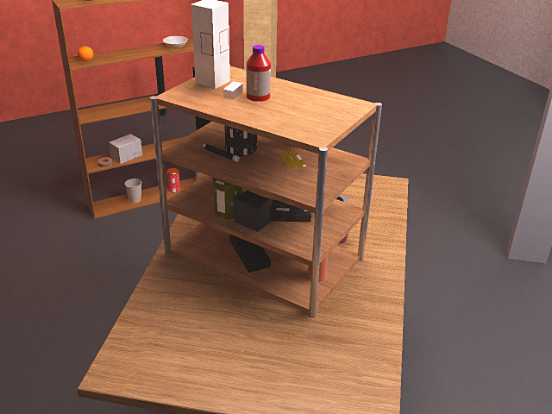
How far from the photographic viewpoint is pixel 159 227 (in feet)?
10.633

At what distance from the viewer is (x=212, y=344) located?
1641mm

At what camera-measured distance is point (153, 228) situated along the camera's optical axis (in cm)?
323.4

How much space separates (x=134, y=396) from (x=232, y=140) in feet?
2.295

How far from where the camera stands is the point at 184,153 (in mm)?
1770

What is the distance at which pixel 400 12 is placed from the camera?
209.50 inches

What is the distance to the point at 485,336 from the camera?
103.69 inches

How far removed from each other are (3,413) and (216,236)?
1044mm

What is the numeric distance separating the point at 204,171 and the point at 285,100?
28.2 cm

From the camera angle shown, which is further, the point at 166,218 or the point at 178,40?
the point at 178,40

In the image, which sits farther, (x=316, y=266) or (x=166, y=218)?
(x=166, y=218)

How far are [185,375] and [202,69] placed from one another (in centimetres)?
79.8

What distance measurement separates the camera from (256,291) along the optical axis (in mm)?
1816

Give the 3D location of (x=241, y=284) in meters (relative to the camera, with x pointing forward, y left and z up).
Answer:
(1.839, 0.100, -0.222)

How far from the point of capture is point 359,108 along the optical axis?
1645 millimetres

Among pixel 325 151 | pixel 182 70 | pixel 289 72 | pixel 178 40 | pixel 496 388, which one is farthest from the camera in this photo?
pixel 289 72

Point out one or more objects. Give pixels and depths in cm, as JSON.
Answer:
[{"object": "marker", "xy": [221, 152], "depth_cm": 175.0}, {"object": "box", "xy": [252, 210], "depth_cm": 172.0}]

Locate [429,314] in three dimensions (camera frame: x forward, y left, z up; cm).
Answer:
(274.0, -65.5, -46.0)
